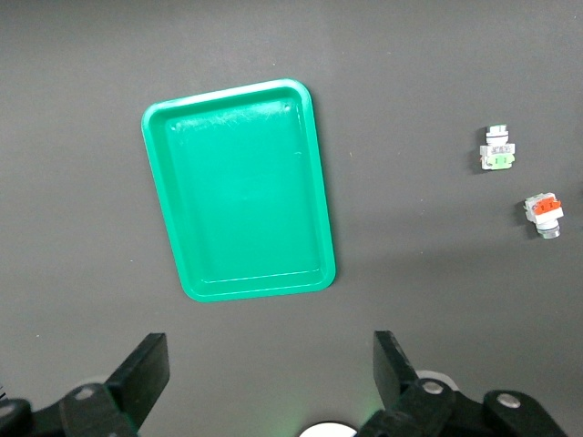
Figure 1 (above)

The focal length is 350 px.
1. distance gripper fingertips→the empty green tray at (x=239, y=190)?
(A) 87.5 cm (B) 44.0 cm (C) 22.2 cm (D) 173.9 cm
B
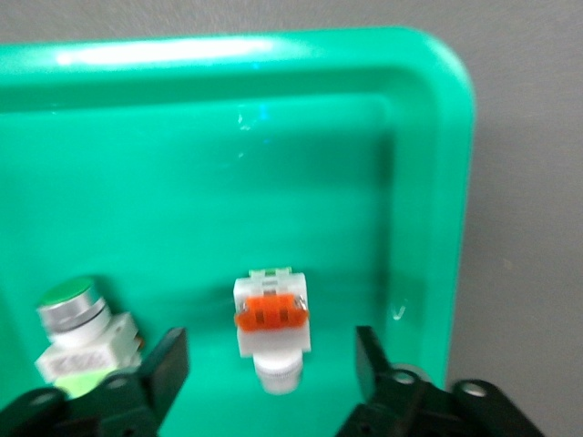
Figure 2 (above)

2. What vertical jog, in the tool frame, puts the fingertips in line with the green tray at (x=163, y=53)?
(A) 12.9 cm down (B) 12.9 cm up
B
